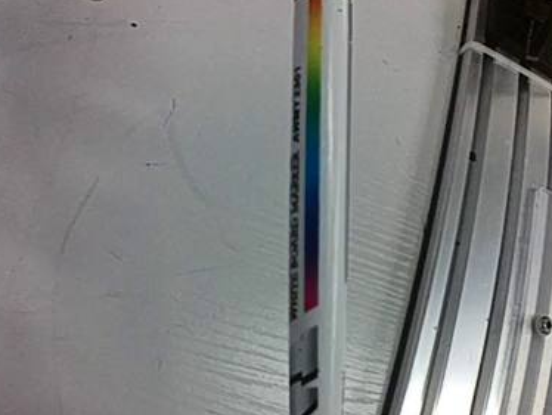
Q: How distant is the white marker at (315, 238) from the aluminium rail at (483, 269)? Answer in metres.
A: 0.201
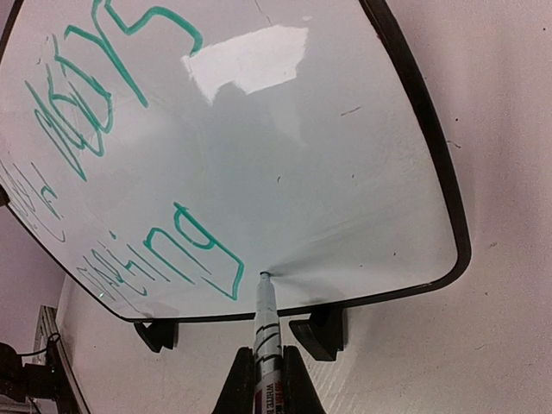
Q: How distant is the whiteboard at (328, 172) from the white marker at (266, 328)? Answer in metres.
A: 0.058
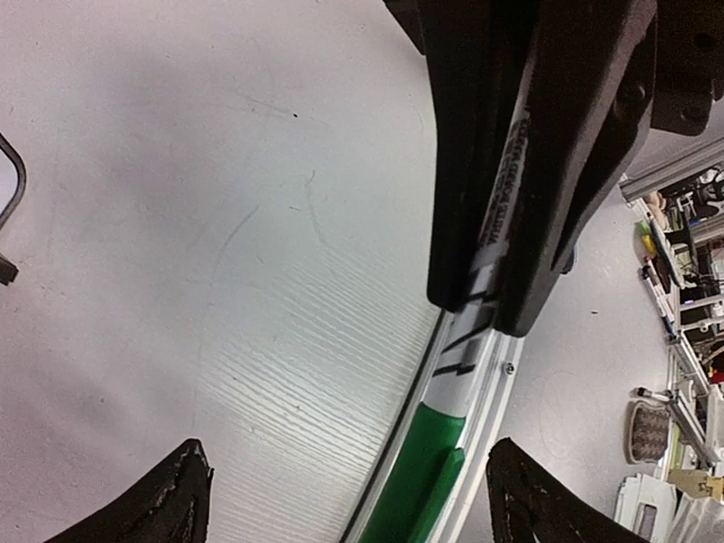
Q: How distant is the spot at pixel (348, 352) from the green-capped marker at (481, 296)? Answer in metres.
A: 0.205
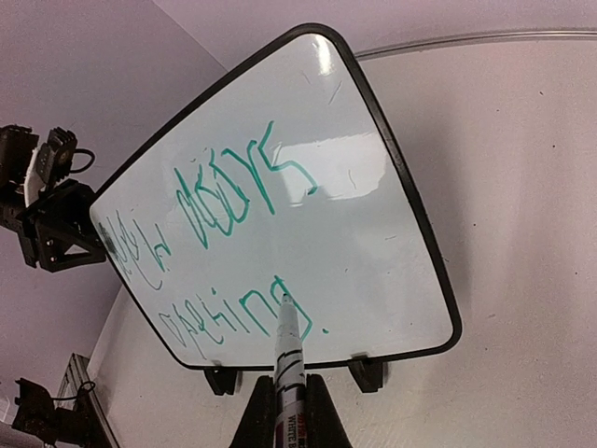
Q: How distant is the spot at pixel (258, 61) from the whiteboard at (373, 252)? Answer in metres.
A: 0.120
